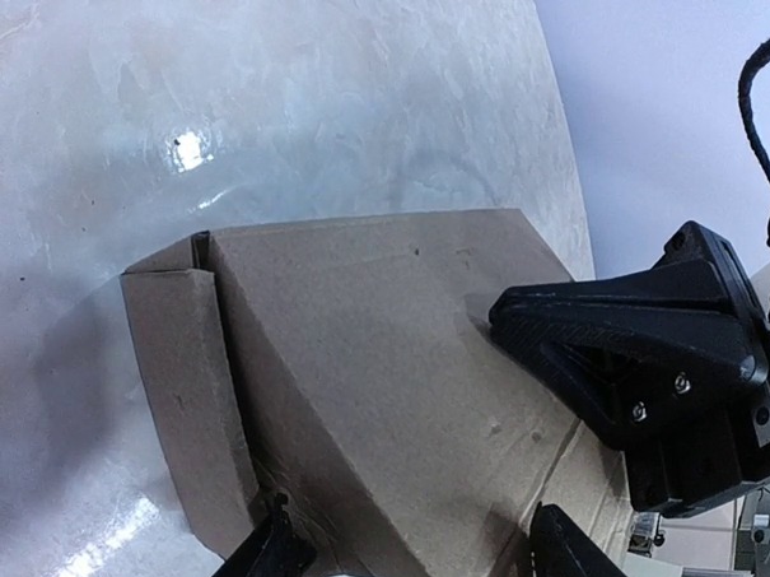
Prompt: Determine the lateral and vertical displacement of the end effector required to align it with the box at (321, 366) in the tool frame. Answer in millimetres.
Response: Left by 19 mm, up by 36 mm

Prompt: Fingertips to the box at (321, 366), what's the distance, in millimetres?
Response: Approx. 43 mm

